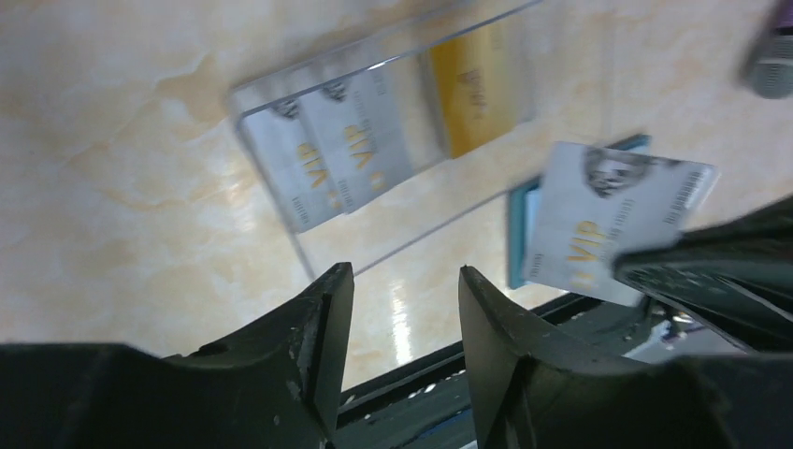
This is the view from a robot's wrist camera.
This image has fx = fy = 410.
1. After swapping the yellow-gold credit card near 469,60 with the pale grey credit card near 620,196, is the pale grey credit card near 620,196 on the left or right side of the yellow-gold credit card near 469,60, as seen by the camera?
left
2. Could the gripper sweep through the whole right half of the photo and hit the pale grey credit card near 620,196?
yes
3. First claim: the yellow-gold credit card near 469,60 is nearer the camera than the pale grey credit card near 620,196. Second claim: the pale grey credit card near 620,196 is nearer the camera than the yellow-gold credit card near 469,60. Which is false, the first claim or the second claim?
the first claim
